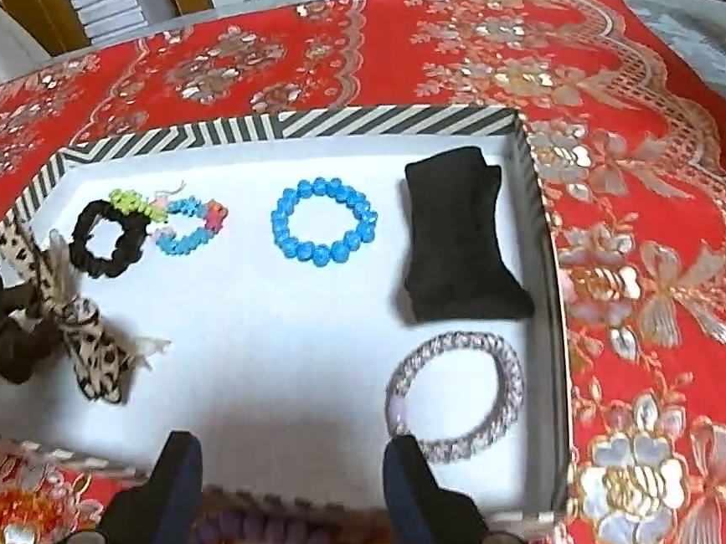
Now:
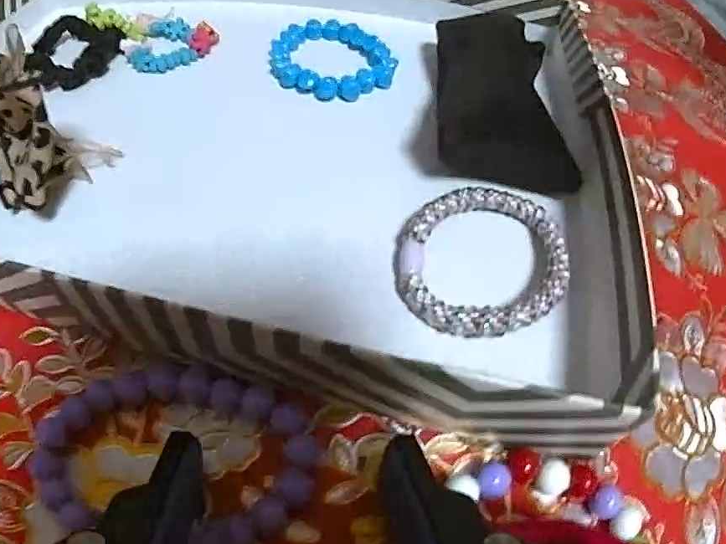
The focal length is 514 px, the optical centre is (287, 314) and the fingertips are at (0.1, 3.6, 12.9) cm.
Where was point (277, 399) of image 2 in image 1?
[310, 530]
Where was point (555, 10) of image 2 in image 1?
[510, 119]
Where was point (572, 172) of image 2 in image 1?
[525, 300]
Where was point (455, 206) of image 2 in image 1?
[429, 355]
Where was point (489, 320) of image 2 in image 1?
[456, 450]
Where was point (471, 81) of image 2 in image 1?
[437, 226]
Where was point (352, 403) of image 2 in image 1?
[360, 529]
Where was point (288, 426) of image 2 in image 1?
out of view
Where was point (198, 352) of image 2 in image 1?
[250, 506]
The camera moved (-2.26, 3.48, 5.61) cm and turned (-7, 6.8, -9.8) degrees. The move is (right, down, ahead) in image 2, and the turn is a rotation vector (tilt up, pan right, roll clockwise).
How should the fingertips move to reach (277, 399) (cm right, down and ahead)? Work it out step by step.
Same point in image 1: (310, 530)
Lens distortion: small
With the camera's turn undone = (310, 530) rotated by (7, -6.8, 9.8) degrees = (219, 456)
Disparity in x = 219 − 277 = -58 px
Pixels from centre = 219 − 287 = -68 px
Depth = (focal length × move right − pixels from centre × move ahead) / disparity = (514 × (-2.26) − (-68) × 5.61) / (-58) = (-1161.64 − (-381.48)) / (-58) = -780.16 / (-58) = 13.5 cm
Right of the camera = (x − centre x) × depth / focal length = (277 − 287) × 13.5 / 514 = -0.3 cm
Down from the camera = (y − centre y) × depth / focal length = (399 − 314) × 13.5 / 514 = 2.2 cm
From the fingertips = (right, down, depth) − fingertips = (-0.3, 2.2, 13.5) − (0.1, 3.6, 12.9) = (-0.4, -1.4, 0.6) cm
If I closed now, would that point be between the fingertips? maybe
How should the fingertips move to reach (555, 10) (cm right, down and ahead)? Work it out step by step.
Same point in image 1: (510, 119)
Lens distortion: too large to triangulate
Estimated depth ≈ 20.6 cm
Right of the camera ≈ 14.0 cm
Down from the camera ≈ -15.9 cm
From the fingertips = (right, down, depth) − fingertips = (14.0, -15.9, 20.6) − (0.1, 3.6, 12.9) = (13.9, -19.5, 7.7) cm
If I closed now, would that point be between the fingertips? no
